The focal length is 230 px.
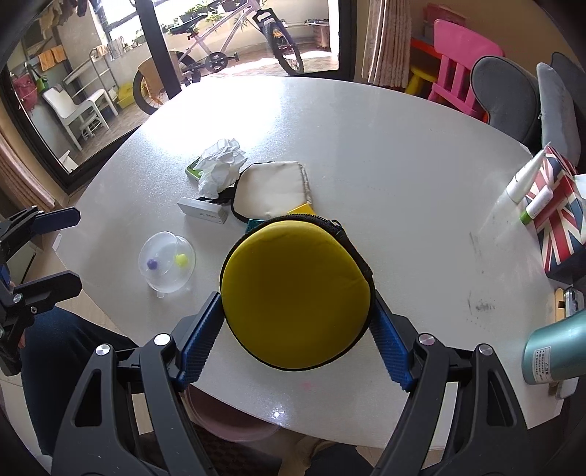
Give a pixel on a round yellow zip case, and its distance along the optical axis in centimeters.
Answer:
[296, 293], 9.6 centimeters

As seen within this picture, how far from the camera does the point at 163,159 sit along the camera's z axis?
0.296m

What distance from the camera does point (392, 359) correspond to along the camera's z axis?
73 mm

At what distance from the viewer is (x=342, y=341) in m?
0.092

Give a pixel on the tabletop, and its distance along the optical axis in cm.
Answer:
[385,154], 25.3 cm

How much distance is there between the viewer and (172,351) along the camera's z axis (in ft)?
0.224

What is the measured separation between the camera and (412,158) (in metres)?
0.248

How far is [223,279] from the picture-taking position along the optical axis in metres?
0.105

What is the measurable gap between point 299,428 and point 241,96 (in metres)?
0.497

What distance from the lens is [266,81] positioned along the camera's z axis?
1.321 feet

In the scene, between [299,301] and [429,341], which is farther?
[299,301]

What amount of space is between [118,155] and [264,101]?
31.7 centimetres

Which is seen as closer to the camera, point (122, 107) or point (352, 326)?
point (352, 326)

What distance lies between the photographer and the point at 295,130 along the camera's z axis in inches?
11.42

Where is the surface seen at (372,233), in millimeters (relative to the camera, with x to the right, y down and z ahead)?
(73, -3, 201)

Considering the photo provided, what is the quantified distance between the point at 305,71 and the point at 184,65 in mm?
912

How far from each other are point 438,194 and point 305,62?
201.9 centimetres

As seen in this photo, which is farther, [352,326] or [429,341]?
[352,326]

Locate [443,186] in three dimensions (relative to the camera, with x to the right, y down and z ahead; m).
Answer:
(0.181, -0.061, 0.223)
